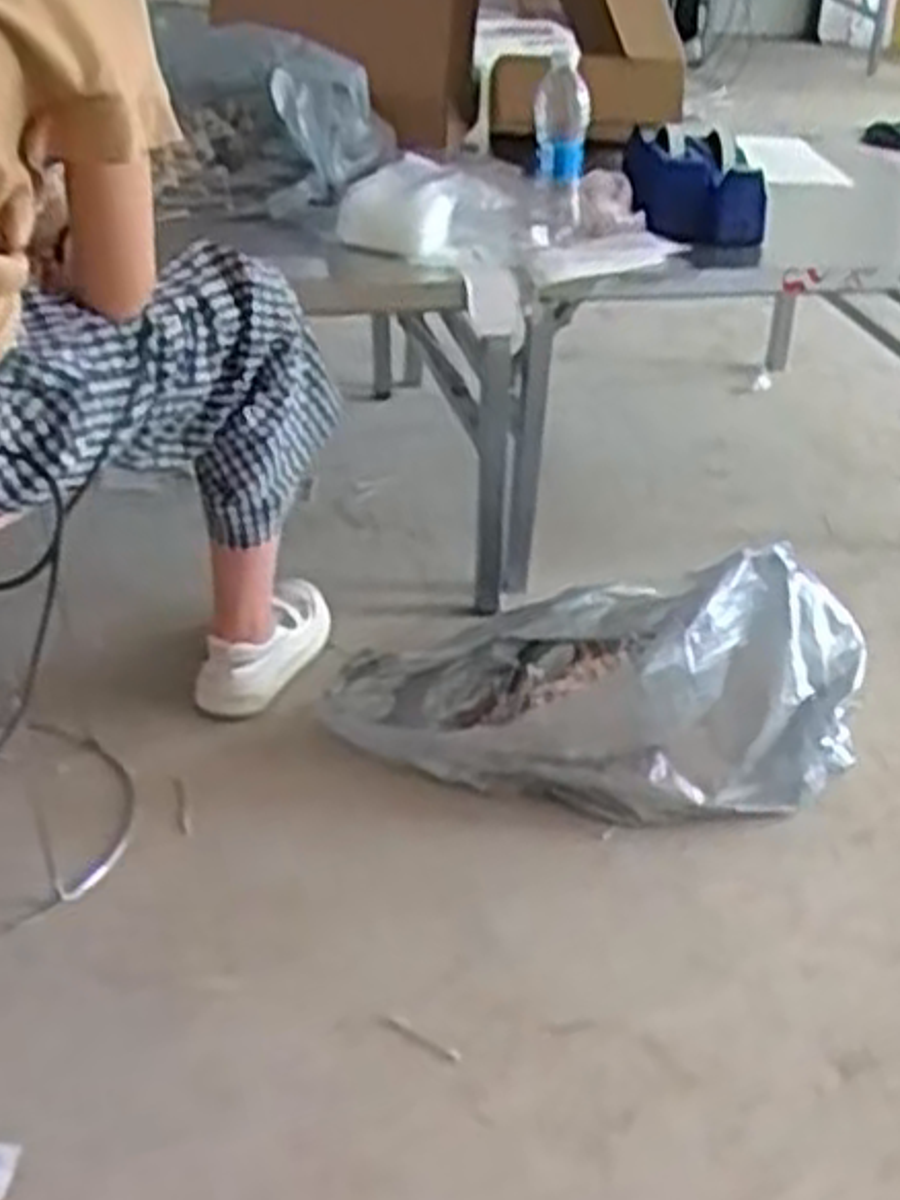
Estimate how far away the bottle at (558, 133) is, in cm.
168.1
